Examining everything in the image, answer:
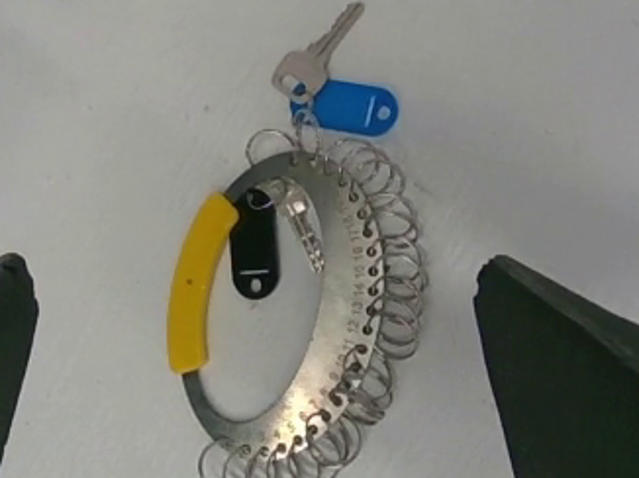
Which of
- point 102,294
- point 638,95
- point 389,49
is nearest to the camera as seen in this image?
point 638,95

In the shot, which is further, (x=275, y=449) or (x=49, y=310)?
(x=49, y=310)

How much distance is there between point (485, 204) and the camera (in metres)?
0.317

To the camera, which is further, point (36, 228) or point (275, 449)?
point (36, 228)

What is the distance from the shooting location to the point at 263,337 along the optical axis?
1.106 feet

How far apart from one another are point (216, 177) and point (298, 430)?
11.6 centimetres

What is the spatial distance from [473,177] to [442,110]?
1.23 inches

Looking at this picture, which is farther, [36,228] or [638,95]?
[36,228]

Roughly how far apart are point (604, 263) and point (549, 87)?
74 mm

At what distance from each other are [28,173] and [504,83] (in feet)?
0.756

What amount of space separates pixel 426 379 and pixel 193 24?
0.631 feet

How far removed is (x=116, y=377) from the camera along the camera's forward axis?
35.2 cm

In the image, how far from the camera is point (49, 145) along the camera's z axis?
1.210 ft

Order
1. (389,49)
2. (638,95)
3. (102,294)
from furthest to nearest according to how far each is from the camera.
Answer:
(102,294) > (389,49) > (638,95)

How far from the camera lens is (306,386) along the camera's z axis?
0.329 metres

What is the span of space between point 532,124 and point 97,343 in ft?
0.714

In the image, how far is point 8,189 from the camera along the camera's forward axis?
373mm

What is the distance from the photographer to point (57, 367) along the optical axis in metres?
0.360

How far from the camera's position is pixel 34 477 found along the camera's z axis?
36.0 centimetres

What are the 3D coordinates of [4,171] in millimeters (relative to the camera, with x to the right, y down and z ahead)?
(-160, -34, 375)

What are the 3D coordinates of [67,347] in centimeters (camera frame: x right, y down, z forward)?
(-12.0, 5.2, 35.9)

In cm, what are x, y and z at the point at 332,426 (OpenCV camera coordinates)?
(0.5, 7.8, 32.7)

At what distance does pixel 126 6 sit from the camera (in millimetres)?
363
